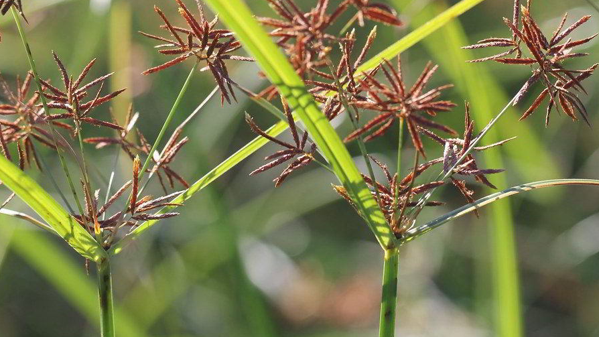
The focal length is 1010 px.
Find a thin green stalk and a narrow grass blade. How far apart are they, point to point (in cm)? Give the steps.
Thin green stalk: at (45, 108), depth ≈ 22.7 cm
Narrow grass blade: at (451, 13), depth ≈ 24.7 cm
Difference in the image plane ≈ 9.8 cm
Depth difference = 24.7 − 22.7 = 2.0 cm
Straight-line distance = √(difference in the image plane² + depth difference²) = √(9.8² + 2.0²) = 10.0 cm
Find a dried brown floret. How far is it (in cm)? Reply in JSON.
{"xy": [543, 59], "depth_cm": 22.8}
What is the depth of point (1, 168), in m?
0.216
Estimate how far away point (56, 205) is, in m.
0.224
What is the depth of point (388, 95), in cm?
22.3
